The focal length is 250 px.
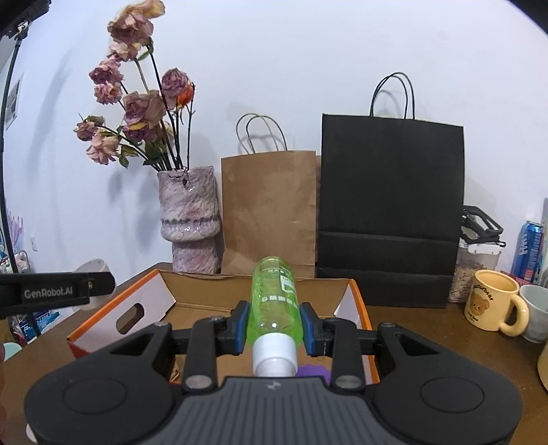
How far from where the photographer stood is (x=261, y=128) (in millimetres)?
509

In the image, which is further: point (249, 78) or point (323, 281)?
point (249, 78)

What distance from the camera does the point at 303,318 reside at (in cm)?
12.1

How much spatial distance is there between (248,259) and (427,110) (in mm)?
499

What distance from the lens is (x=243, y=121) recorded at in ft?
1.687

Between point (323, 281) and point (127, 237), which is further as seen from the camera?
point (127, 237)

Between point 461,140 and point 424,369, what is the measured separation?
1.390ft

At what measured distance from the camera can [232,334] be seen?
3.70 inches

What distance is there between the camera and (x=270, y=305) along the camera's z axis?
0.420 feet

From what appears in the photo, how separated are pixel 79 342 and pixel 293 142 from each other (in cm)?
51.2

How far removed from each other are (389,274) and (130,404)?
432mm

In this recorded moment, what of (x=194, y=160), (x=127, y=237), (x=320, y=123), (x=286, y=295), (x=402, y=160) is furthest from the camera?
(x=127, y=237)

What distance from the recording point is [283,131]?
0.500 m

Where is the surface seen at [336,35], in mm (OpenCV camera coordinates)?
(133, -460, 395)

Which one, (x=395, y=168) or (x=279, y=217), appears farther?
(x=279, y=217)

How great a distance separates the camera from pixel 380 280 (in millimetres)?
415

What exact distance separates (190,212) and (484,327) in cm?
58.5

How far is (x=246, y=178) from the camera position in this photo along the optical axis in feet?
1.640

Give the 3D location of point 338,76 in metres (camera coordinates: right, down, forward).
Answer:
(0.131, -0.355, 0.430)

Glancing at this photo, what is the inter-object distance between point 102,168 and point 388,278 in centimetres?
86.8

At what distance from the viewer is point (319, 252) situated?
435 millimetres

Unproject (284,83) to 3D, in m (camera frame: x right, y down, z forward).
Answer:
(0.020, -0.352, 0.464)

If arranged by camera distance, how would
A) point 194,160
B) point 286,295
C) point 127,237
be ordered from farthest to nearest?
point 127,237 > point 194,160 > point 286,295
